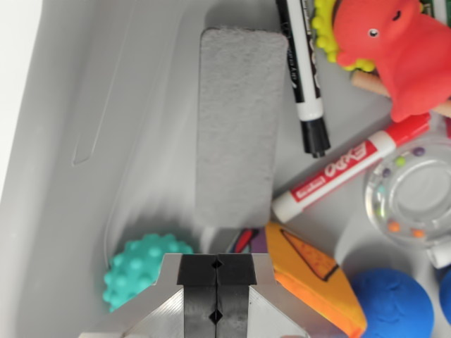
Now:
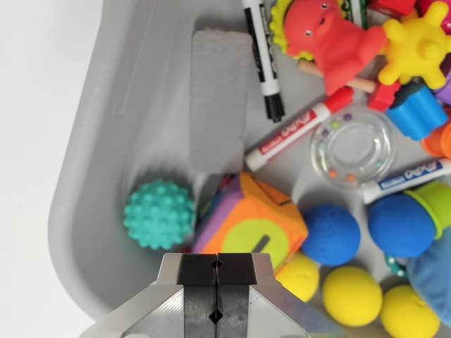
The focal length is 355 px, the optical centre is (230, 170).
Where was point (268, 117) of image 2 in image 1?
[306, 151]
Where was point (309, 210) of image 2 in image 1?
[360, 276]
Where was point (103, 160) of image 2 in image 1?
[63, 221]
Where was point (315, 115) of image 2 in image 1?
[374, 149]
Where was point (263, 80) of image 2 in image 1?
[300, 100]
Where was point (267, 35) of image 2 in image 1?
[309, 37]
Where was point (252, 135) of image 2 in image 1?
[283, 173]
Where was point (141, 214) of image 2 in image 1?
[125, 289]
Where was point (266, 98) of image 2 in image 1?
[303, 124]
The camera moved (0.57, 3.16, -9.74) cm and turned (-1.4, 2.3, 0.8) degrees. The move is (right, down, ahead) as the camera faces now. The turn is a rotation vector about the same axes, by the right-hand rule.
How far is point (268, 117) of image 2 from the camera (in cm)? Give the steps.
In image 1: (306, 151)
Lens distortion: small
Without the rotation = (306, 151) rotated by (1.4, -2.3, -0.8) degrees = (291, 142)
Shift in y = 142 - 117 = 25 px
Pixels from centre = 142 - 170 = -28 px
Depth = (focal length · move down - pixels from centre · move ahead) / shift = (355 · 3.16 - (-28) · (-9.74)) / 25 = (1121.8 - 272.72) / 25 = 849.08 / 25 = 34.0 cm
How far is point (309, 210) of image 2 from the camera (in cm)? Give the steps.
In image 1: (360, 276)
Lens distortion: small
Without the rotation = (360, 276) rotated by (1.4, -2.3, -0.8) degrees = (345, 264)
Shift in y = 264 - 210 = 54 px
Pixels from centre = 264 - 170 = 94 px
Depth = (focal length · move down - pixels from centre · move ahead) / shift = (355 · 3.16 - 94 · (-9.74)) / 54 = (1121.8 - (-915.56)) / 54 = 2037.36 / 54 = 37.7 cm
